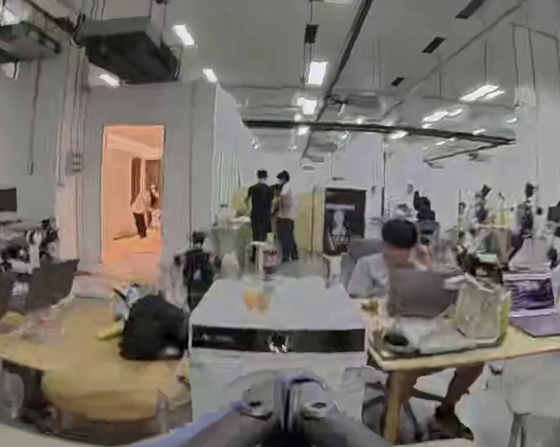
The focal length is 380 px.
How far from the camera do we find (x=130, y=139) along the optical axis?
5973 mm

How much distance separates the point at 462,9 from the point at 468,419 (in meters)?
7.228

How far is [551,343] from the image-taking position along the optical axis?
118.8 cm

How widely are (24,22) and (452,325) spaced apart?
5.864m

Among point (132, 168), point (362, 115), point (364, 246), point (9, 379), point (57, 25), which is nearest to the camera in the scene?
point (9, 379)

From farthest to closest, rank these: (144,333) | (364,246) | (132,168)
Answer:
(132,168)
(364,246)
(144,333)

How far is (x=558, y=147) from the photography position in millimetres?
4948

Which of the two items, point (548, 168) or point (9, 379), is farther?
point (548, 168)

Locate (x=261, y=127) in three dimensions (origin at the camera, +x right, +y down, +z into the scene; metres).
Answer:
(-0.382, -1.937, 7.566)

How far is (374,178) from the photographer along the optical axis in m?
7.629

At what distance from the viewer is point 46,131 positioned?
5.203 meters

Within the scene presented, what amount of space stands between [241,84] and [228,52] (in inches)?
29.14

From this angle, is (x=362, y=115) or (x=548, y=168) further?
(x=362, y=115)

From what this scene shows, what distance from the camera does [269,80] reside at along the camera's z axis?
7.599 metres

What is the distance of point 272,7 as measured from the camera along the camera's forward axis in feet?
20.848

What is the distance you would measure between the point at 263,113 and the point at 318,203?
2.162 metres

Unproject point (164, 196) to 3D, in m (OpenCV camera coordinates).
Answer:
(-1.875, -0.439, 6.009)

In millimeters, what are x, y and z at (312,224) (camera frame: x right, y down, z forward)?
(625, 20, 7373)

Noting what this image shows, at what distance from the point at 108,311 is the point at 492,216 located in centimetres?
597.2

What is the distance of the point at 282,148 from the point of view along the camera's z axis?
7682mm

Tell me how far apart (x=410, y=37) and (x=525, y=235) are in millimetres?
5148

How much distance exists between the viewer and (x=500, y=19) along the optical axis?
5017 mm

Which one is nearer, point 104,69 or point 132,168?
point 104,69
